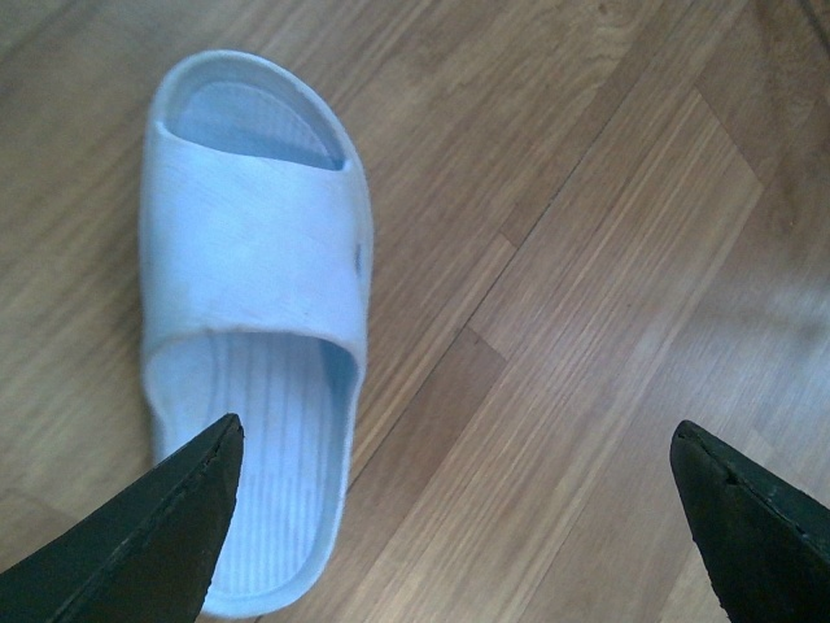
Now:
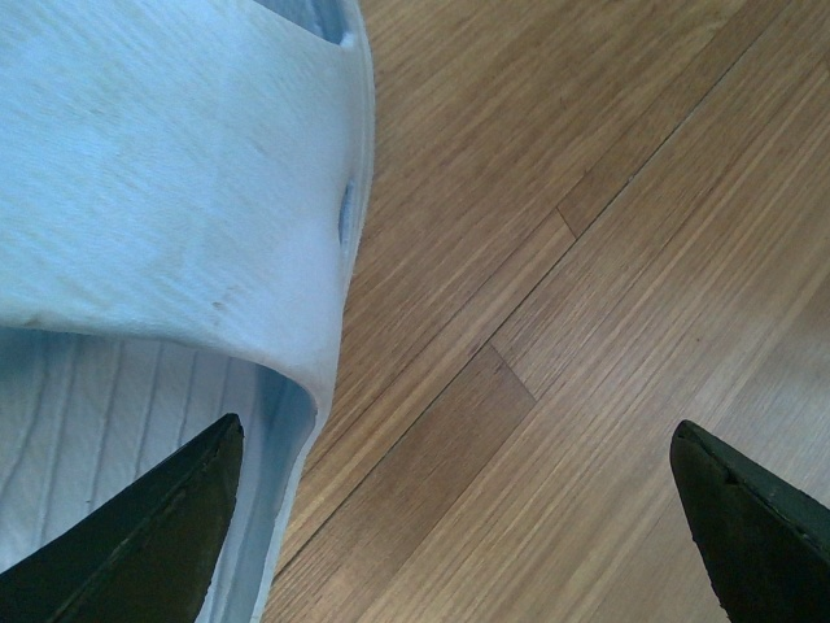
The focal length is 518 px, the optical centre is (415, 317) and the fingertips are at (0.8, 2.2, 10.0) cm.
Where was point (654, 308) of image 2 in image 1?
[587, 287]
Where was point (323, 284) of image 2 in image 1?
[352, 299]
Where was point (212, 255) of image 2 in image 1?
[300, 291]
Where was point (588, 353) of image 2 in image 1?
[541, 324]
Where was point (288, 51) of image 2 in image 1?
[317, 183]
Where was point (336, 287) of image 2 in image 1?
[359, 300]
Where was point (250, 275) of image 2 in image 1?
[318, 298]
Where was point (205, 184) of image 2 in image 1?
[292, 260]
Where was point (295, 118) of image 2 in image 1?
[326, 217]
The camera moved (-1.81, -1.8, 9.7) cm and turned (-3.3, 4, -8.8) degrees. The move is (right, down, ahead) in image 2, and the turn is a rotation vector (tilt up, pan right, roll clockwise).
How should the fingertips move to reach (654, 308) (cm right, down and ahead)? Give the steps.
Same point in image 1: (587, 287)
Lens distortion: small
Corrected for the turn = (587, 287) rotated by (3.3, -4, 8.8) degrees = (553, 282)
Disparity in x = 553 − 654 = -101 px
Pixels from centre = 553 − 415 = 138 px
Depth = (focal length × move right − pixels from centre × move ahead) ÷ disparity = (518 × (-1.81) − 138 × 9.7) ÷ (-101) = (-937.58 − 1338.6) ÷ (-101) = -2276.18 ÷ (-101) = 22.5 cm
Right of the camera = (x − centre x) × depth ÷ focal length = (654 − 415) × 22.5 ÷ 518 = 10.4 cm
Down from the camera = (y − centre y) × depth ÷ focal length = (308 − 317) × 22.5 ÷ 518 = -0.4 cm
From the fingertips = (right, down, depth) − fingertips = (10.4, -0.4, 22.5) − (0.8, 2.2, 10.0) = (9.6, -2.6, 12.5) cm
Between the fingers? no
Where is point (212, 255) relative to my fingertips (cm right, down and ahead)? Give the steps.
Same point in image 1: (300, 291)
Lens distortion: small
Corrected for the turn = (300, 291) rotated by (3.3, -4, 8.8) degrees = (269, 240)
Disparity in x = 269 − 212 = 57 px
Pixels from centre = 269 − 415 = -146 px
Depth = (focal length × move right − pixels from centre × move ahead) ÷ disparity = (518 × (-1.81) − (-146) × 9.7) ÷ 57 = (-937.58 − (-1416.2)) ÷ 57 = 478.62 ÷ 57 = 8.4 cm
Right of the camera = (x − centre x) × depth ÷ focal length = (212 − 415) × 8.4 ÷ 518 = -3.3 cm
Down from the camera = (y − centre y) × depth ÷ focal length = (255 − 317) × 8.4 ÷ 518 = -1.0 cm
From the fingertips = (right, down, depth) − fingertips = (-3.3, -1.0, 8.4) − (0.8, 2.2, 10.0) = (-4.1, -3.2, -1.6) cm
Between the fingers? no
